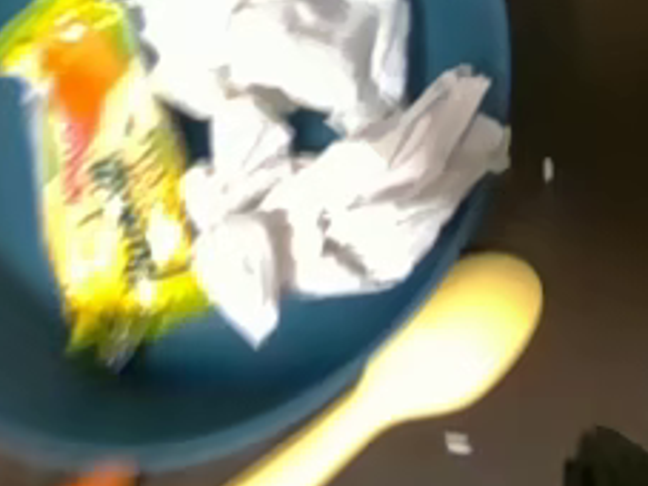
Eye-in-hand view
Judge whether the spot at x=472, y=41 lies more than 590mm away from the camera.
Nope.
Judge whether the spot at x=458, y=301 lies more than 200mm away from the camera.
Yep.
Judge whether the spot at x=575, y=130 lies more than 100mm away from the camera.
Yep.
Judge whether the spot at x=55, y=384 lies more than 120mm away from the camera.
Yep.
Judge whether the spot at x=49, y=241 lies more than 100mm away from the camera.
Yep.
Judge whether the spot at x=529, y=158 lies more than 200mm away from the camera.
Yep.
